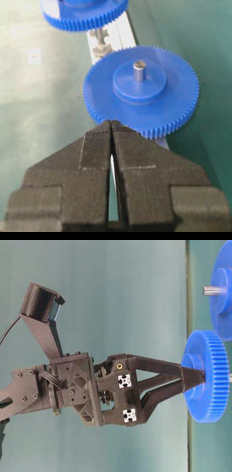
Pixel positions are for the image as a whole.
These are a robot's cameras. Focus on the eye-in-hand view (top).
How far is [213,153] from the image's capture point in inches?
12.84

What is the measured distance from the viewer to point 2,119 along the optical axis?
0.375 m

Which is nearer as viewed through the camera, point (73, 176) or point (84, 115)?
point (73, 176)

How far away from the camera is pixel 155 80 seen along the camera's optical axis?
313 millimetres

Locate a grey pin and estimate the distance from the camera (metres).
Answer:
[138,69], 0.300 metres

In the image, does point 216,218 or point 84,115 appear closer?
point 216,218

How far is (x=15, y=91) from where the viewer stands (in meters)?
0.399

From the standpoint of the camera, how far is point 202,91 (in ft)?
1.229

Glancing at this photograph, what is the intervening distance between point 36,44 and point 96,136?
0.355 meters

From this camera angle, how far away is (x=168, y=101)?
0.308 metres

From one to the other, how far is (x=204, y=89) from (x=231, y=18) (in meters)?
0.137

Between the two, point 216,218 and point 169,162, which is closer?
point 216,218

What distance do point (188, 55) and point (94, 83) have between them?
148 mm

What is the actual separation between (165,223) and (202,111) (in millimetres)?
295

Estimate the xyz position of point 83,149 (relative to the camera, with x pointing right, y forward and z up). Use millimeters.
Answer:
(-11, 111, -12)

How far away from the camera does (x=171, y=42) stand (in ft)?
1.408

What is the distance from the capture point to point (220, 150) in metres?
0.327

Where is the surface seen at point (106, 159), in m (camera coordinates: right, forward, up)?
(-0.003, 0.107, -0.015)
